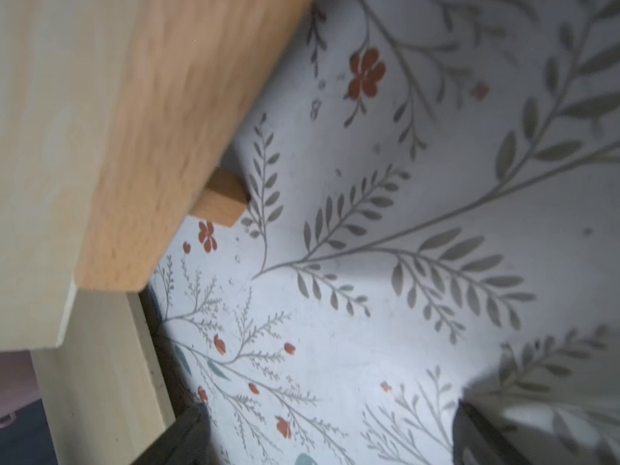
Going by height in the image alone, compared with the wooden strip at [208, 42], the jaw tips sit lower.
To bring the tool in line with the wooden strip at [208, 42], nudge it left.
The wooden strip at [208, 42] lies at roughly 5 centimetres from the camera.
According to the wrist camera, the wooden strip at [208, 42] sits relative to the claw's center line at 10 centimetres up.
